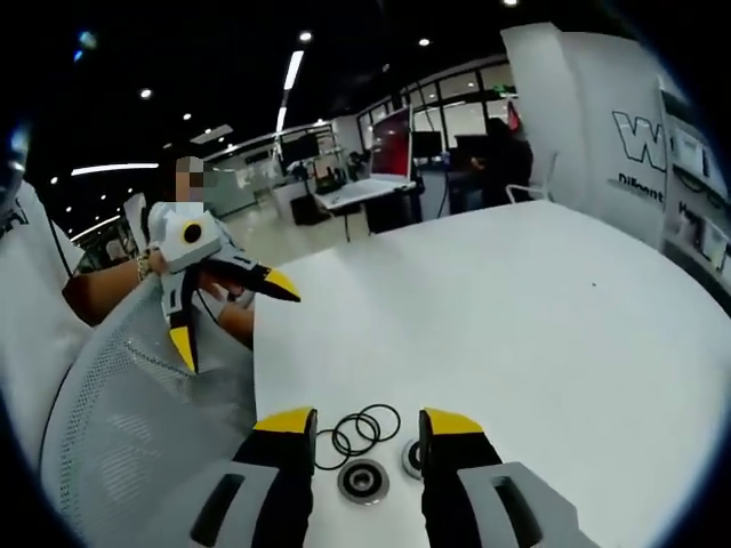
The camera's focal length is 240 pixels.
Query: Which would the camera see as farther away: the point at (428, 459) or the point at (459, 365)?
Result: the point at (459, 365)
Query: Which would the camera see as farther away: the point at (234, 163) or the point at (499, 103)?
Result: the point at (234, 163)
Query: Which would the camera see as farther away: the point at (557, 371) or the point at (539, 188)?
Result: the point at (539, 188)
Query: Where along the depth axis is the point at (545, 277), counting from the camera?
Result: approx. 34.7 cm
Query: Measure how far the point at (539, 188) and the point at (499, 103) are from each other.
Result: approx. 145.4 cm
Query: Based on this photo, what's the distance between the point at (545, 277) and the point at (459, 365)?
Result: approx. 25.7 cm
